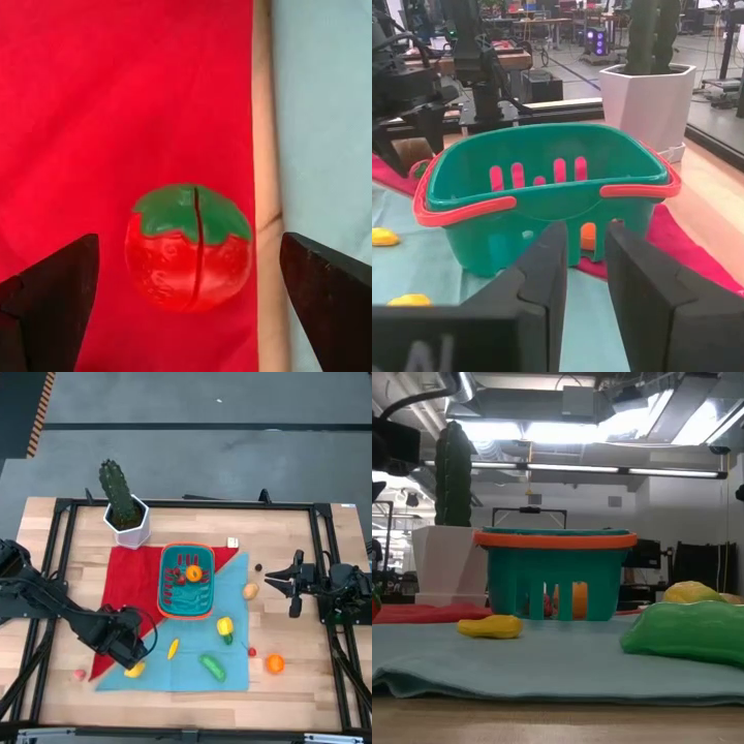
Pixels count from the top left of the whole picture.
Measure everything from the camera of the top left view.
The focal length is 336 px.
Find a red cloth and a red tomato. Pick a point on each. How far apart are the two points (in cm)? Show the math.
Red cloth: pixel (3, 134), depth: about 14.1 cm
Red tomato: pixel (190, 261), depth: about 10.2 cm
Offset across the image: about 8.7 cm
Depth offset = 14.1 - 10.2 = 3.9 cm
Total distance = sqrt(offset across the image^2 + depth offset^2) = sqrt(8.7^2 + 3.9^2) = 9.5 cm
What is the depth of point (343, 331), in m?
0.067
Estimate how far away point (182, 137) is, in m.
0.137
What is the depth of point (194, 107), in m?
0.137
